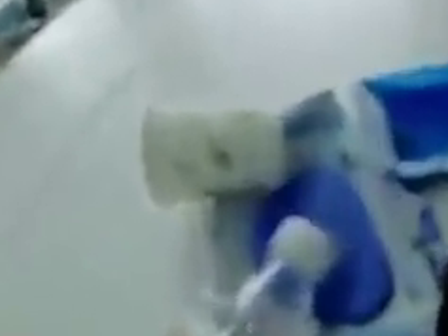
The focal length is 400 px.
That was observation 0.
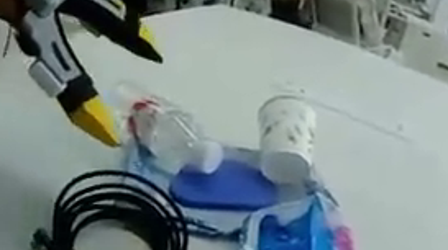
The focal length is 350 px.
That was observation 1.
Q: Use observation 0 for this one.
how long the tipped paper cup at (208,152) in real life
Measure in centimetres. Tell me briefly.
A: The estimate for the length of the tipped paper cup at (208,152) is 8.9 cm.
